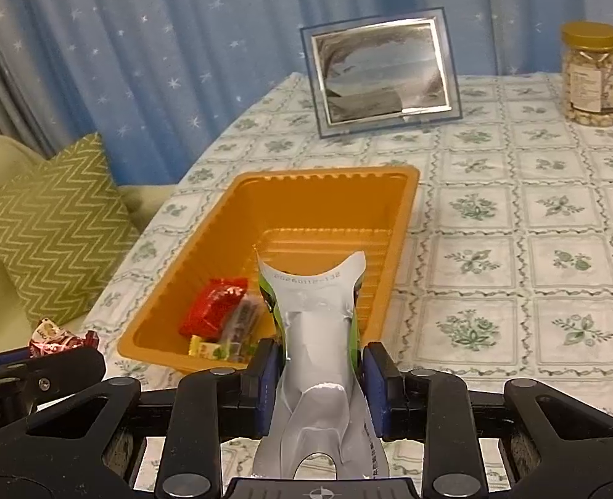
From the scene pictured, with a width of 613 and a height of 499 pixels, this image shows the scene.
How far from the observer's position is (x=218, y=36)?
0.95 meters

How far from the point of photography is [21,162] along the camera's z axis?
1.18 meters

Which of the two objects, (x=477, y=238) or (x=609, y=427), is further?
(x=477, y=238)

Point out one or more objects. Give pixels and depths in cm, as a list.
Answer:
- green-and-silver snack pouch (319, 327): 13.3 cm
- bench (600, 247): 39.2 cm
- nut jar (592, 74): 52.1 cm

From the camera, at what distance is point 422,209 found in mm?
509

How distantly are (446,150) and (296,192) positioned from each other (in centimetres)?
22.3

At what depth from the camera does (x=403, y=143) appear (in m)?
0.64

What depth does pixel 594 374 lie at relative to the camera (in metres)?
0.30

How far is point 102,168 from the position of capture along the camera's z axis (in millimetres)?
1031

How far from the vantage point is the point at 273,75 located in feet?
3.21

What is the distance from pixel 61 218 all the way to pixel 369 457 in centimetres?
106.3

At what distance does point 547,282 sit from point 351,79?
16.59 inches

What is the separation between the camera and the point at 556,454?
2.34 inches

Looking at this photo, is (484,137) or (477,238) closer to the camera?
(477,238)

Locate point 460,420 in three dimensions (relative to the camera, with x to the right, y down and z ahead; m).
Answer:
(0.027, 0.030, 0.074)

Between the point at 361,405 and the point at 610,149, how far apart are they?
1.897ft

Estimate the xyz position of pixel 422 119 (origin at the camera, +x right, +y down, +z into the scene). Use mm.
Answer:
(173, -193, 655)

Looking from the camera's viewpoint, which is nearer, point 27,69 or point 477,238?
point 477,238
